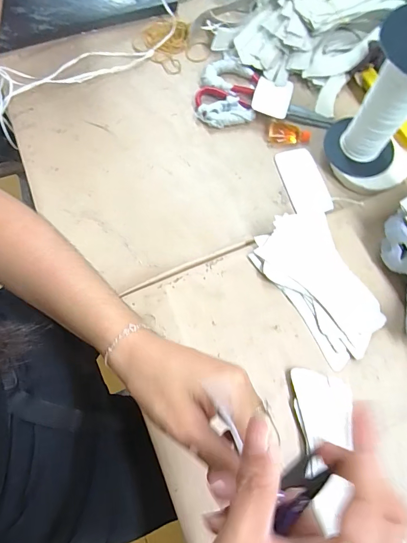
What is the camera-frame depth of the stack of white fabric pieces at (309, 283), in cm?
39.8
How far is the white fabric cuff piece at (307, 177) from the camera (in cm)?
48.4
